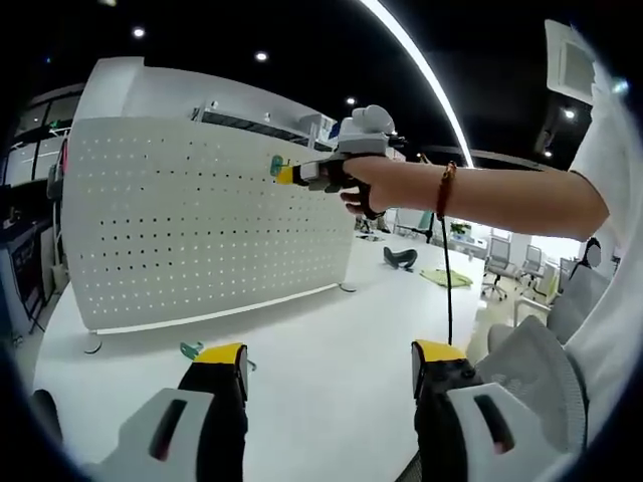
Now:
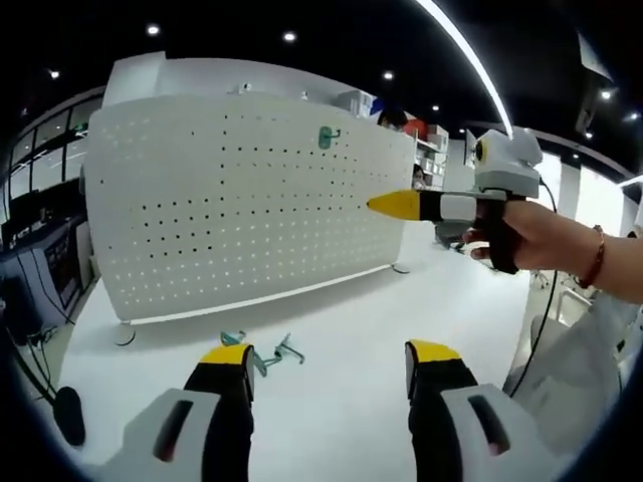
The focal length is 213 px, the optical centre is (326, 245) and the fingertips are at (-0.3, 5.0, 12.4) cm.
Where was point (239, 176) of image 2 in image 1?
[199, 198]
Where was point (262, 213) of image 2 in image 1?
[218, 233]
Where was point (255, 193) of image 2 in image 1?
[212, 215]
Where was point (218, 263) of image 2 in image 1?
[178, 278]
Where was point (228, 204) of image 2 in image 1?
[188, 224]
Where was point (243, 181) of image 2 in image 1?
[202, 203]
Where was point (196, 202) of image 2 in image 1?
[160, 220]
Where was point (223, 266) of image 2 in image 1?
[182, 282]
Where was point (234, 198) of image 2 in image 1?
[193, 218]
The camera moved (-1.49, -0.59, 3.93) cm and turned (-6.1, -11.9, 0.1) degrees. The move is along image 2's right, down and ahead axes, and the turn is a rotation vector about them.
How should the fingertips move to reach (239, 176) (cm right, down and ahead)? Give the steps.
Same point in image 1: (199, 198)
Lens distortion: too large to triangulate
Estimated depth ≈ 29.8 cm
Right of the camera ≈ -13.4 cm
Down from the camera ≈ -10.8 cm
Offset = (right, down, depth) − fingertips = (-13.4, -10.8, 29.8) − (-0.3, 5.0, 12.4) = (-13.1, -15.8, 17.4) cm
Would the fingertips close on that exact spot? no
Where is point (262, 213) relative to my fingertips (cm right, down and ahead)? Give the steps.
Same point in image 1: (218, 233)
Lens distortion: small
Corrected for the turn = (218, 233) rotated by (6.1, 11.9, -0.1) degrees = (268, 212)
Parallax in x = 268 − 262 = 6 px, too small to triangulate
Estimated depth ≈ 34.1 cm
Right of the camera ≈ -10.6 cm
Down from the camera ≈ -5.4 cm
Offset = (right, down, depth) − fingertips = (-10.6, -5.4, 34.1) − (-0.3, 5.0, 12.4) = (-10.3, -10.4, 21.7) cm
Would the fingertips close on that exact spot? no
